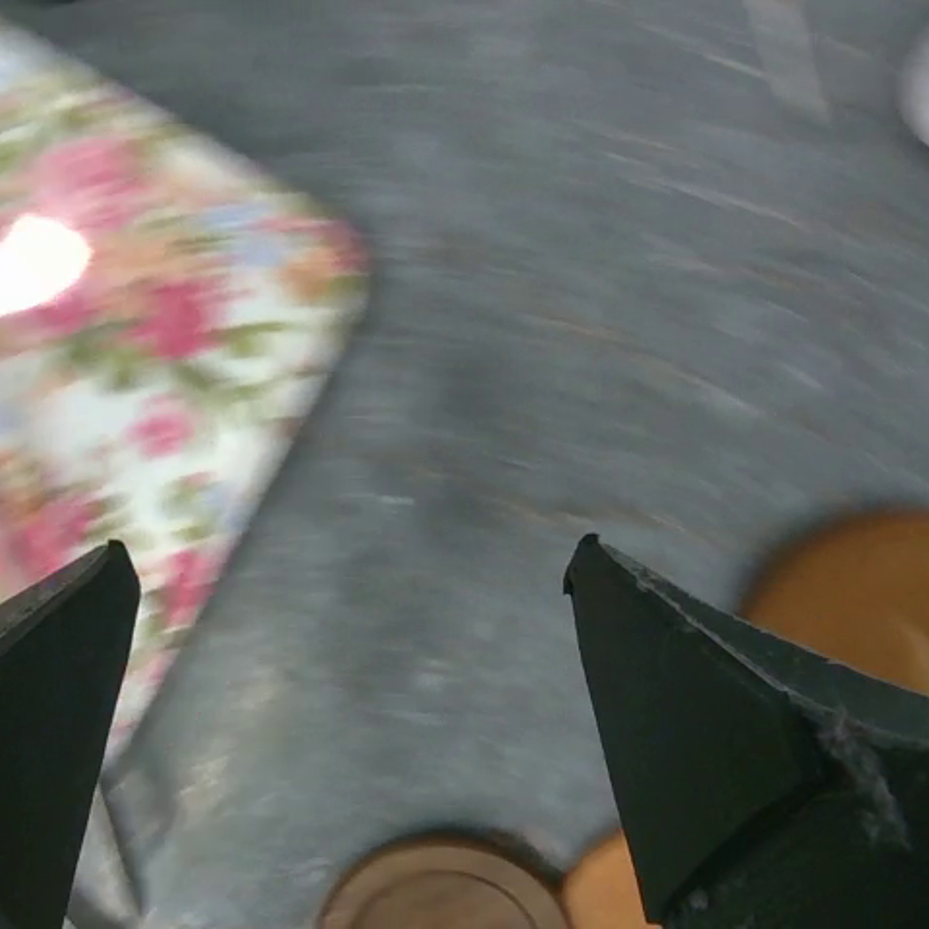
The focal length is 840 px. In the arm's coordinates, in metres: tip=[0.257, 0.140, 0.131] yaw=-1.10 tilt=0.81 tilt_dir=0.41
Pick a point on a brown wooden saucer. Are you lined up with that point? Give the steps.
Brown wooden saucer: pixel (899, 591)
Going straight down, the gripper lands at: (332, 488)
Offset right in the picture: about 0.188 m
Offset up in the picture: about -0.035 m
Picture right, in the arm's axes = (cos(yaw), sin(yaw)) = (cos(-1.10), sin(-1.10)) = (0.454, -0.891)
Picture up, in the arm's axes = (-sin(yaw), cos(yaw)) = (0.891, 0.454)
Move = offset right * picture right + offset up * picture up = 0.188 * (0.454, -0.891) + (-0.035) * (0.891, 0.454) = (0.054, -0.183) m
Goal = tip + move = (0.257, 0.140) + (0.054, -0.183) = (0.311, -0.043) m
Distance to move = sqrt(0.054^2 + (-0.183)^2) = 0.191 m
Lined up (within 0.02 m)? 0.191 >= 0.02, so no
